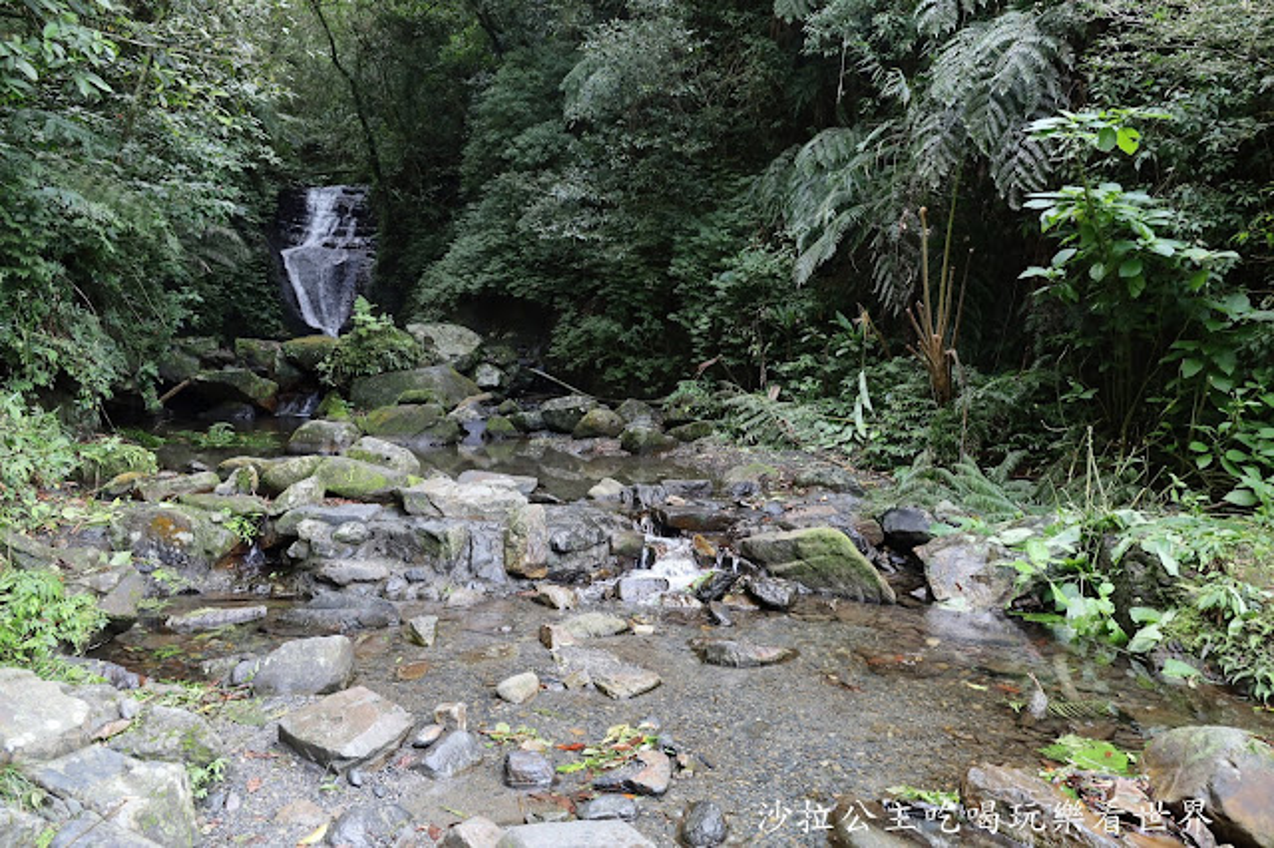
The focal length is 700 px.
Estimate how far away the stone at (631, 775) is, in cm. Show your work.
Opposite edges: (594, 779), (669, 787)
Physical size ~ 27.4 cm
Apparent size = sqrt((669 - 594)**2 + (787 - 779)**2) = 75 px
Depth = focal length * physical size / apparent size = 700 * 27.4 / 75 = 255.7 cm
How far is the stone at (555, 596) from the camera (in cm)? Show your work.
Opposite edges: (533, 592), (578, 602)
Physical size ~ 30.6 cm
Apparent size = sqrt((578 - 533)**2 + (602 - 592)**2) = 46 px
Depth = focal length * physical size / apparent size = 700 * 30.6 / 46 = 465.7 cm
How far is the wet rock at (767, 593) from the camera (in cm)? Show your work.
Opposite edges: (745, 587), (796, 596)
Physical size ~ 33.3 cm
Apparent size = sqrt((796 - 745)**2 + (596 - 587)**2) = 52 px
Depth = focal length * physical size / apparent size = 700 * 33.3 / 52 = 448.3 cm
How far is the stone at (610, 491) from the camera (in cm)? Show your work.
Opposite edges: (587, 491), (628, 491)
Physical size ~ 39.2 cm
Apparent size = 628 - 587 = 41 px
Depth = focal length * physical size / apparent size = 700 * 39.2 / 41 = 669.3 cm
